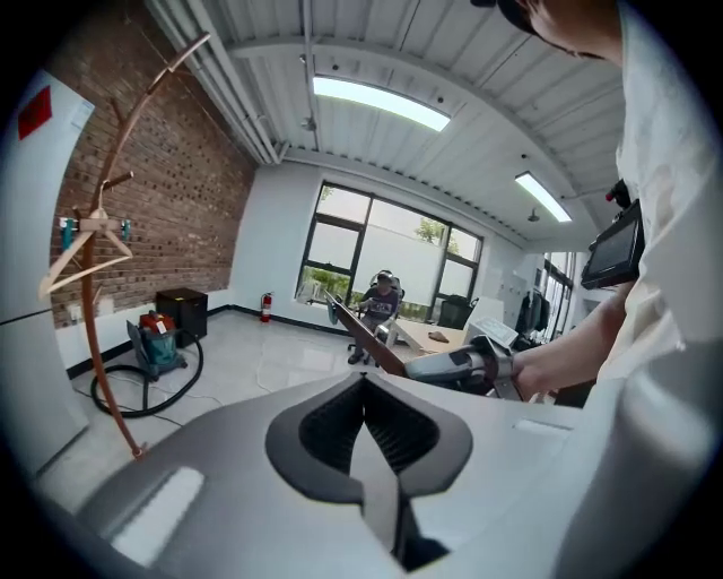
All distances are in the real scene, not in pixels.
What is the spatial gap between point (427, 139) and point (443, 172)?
707 mm

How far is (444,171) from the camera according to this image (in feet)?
7.039

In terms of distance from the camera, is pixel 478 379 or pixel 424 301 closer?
pixel 478 379

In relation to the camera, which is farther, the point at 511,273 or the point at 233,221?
the point at 511,273

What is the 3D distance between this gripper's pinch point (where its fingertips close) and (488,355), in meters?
0.169

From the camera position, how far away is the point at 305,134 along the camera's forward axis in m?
1.931

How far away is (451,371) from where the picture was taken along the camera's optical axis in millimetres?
163

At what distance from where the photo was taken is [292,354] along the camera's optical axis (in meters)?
1.856

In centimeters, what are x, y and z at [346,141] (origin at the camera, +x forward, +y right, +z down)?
(202.1, -21.7, -215.1)

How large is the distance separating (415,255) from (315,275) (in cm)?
191.7

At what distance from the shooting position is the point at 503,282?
2713 mm

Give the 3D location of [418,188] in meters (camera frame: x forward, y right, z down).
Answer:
(2.653, 1.004, -1.778)

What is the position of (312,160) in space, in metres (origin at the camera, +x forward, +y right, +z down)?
(2.357, -0.802, -2.136)

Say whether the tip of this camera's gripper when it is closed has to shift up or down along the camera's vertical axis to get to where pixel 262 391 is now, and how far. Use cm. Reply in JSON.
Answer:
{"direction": "down", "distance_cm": 77.4}

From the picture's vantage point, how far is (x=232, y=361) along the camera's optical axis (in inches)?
53.20

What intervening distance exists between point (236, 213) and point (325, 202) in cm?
150.9

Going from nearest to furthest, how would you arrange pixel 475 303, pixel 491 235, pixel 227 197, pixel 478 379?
1. pixel 478 379
2. pixel 227 197
3. pixel 475 303
4. pixel 491 235

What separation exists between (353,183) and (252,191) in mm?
1752

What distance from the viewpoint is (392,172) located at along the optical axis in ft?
8.397

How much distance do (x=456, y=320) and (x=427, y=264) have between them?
4.113 ft

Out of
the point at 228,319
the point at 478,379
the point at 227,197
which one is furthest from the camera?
the point at 228,319

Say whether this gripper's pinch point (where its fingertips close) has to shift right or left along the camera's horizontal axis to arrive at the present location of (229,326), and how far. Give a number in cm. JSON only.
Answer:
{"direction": "left", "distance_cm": 181.6}

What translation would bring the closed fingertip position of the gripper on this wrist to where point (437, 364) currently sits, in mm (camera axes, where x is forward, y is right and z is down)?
(60, 76, 30)

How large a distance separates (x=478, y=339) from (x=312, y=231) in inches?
120.25

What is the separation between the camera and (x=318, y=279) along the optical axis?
9.791 ft

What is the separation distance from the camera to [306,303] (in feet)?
9.129

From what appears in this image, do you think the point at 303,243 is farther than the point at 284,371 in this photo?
Yes
